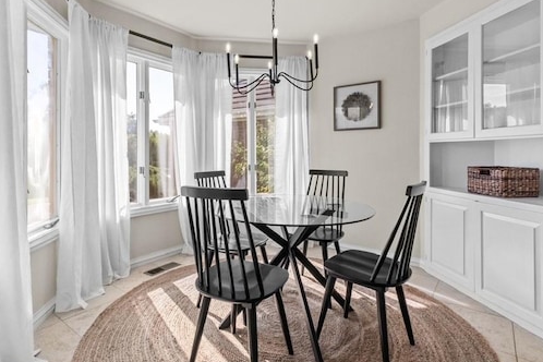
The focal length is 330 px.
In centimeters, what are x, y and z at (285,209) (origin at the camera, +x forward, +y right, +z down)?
(236, 9, 20)

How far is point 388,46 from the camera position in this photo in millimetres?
3695

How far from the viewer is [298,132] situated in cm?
421

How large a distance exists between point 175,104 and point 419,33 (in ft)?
8.95

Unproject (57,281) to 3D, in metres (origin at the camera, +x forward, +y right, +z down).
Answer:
(2.48, -1.62, 0.76)

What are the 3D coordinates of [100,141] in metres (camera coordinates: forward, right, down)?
(2.87, -1.52, -0.35)

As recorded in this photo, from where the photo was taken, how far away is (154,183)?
3687 millimetres

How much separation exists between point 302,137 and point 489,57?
6.84 feet

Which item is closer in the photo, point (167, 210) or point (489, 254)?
point (489, 254)

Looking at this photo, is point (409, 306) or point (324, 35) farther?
point (324, 35)

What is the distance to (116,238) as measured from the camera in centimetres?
308

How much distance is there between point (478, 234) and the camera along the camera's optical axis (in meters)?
2.78

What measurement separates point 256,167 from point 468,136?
2.34m

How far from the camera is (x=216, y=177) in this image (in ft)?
10.7

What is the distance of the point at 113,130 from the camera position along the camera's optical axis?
3008 millimetres

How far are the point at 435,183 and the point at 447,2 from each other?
5.57 ft

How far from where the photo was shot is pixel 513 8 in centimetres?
243

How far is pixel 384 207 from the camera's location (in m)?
3.86

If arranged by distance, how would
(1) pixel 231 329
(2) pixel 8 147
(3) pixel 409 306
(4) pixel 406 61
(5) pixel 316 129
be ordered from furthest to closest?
(5) pixel 316 129 → (4) pixel 406 61 → (3) pixel 409 306 → (1) pixel 231 329 → (2) pixel 8 147

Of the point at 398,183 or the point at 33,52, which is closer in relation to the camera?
the point at 33,52

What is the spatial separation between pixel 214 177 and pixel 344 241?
190 cm

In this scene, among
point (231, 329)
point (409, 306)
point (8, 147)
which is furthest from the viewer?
point (409, 306)

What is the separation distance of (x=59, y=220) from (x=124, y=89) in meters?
1.35
